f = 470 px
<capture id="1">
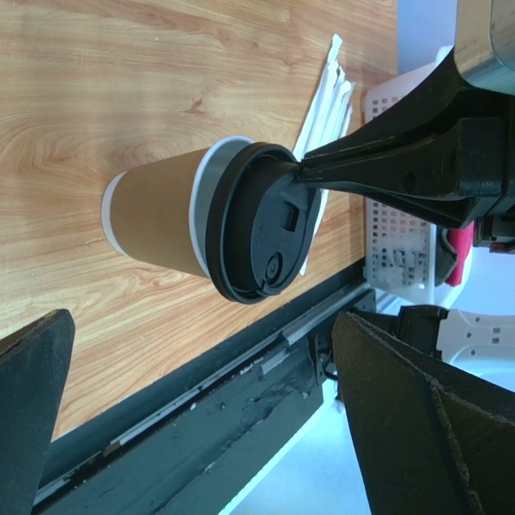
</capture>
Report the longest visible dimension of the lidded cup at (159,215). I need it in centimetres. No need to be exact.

12 cm

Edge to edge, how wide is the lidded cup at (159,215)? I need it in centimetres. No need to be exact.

8 cm

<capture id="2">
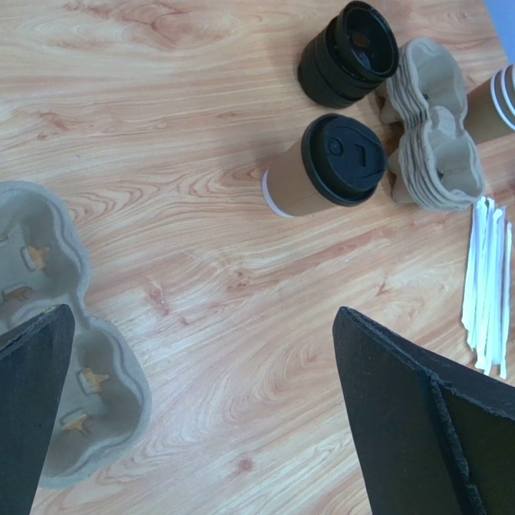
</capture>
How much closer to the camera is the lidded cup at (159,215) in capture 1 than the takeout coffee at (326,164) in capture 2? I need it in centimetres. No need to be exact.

15 cm

